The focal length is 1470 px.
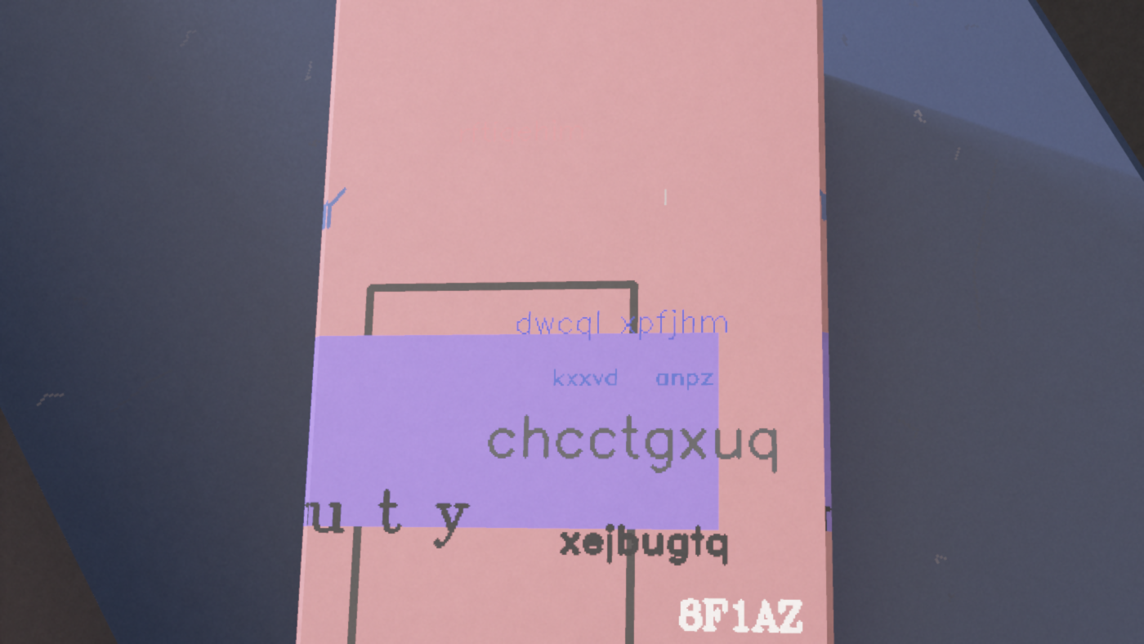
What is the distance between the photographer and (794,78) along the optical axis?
18.7cm

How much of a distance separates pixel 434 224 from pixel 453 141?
11mm

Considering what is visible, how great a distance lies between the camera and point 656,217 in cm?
18.6

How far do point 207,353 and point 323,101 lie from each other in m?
0.05

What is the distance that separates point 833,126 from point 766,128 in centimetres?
8.4

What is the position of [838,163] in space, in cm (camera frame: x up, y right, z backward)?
(2.9, 4.8, -26.5)

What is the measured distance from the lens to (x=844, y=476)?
0.25m

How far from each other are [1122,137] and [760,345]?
11.5cm

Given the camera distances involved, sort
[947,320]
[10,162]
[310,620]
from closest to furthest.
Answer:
[310,620] < [947,320] < [10,162]

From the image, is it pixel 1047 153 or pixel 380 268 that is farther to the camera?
pixel 1047 153

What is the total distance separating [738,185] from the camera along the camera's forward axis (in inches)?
7.29

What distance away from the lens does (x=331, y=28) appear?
28.5cm

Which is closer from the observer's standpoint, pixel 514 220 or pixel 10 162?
pixel 514 220

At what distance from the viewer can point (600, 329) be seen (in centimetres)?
18.3

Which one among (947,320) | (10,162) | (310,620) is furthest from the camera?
(10,162)

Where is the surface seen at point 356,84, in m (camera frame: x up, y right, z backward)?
(0.032, -0.029, -0.196)

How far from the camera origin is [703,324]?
0.18 meters

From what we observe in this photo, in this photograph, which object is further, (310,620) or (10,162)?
(10,162)

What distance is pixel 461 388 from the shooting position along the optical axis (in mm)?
184

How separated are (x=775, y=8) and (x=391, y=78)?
0.05 m

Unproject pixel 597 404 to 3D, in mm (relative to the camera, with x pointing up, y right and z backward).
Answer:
(-10, 3, -181)

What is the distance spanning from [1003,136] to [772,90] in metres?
0.09

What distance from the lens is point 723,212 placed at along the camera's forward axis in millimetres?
185
